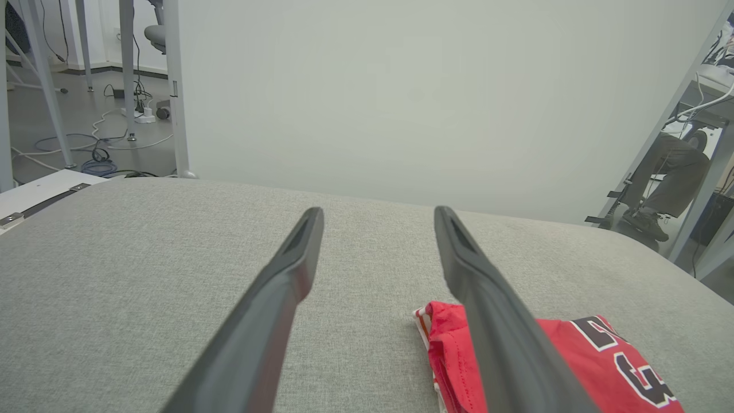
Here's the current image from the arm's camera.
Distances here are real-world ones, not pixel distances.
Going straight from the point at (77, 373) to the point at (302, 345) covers 6 in.
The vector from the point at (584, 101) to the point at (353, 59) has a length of 22 in.
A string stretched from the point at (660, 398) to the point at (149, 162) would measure 63 in.
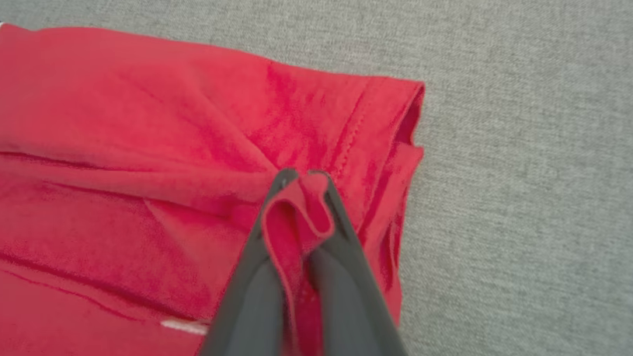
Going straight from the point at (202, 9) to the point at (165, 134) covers 3 in.
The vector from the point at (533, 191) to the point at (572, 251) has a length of 1 in.
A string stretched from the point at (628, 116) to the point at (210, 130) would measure 6 in.
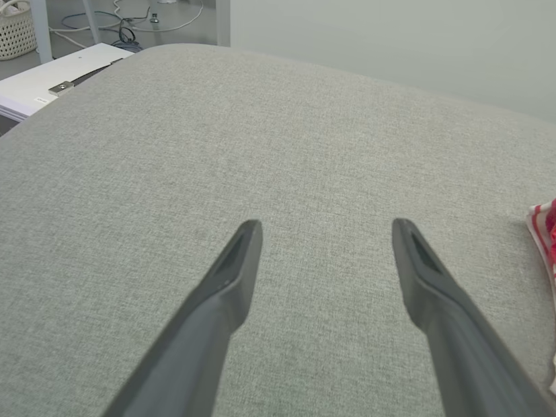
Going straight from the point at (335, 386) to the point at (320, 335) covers 1 in.
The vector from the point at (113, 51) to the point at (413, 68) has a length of 28 in.
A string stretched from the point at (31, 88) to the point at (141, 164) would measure 24 in.
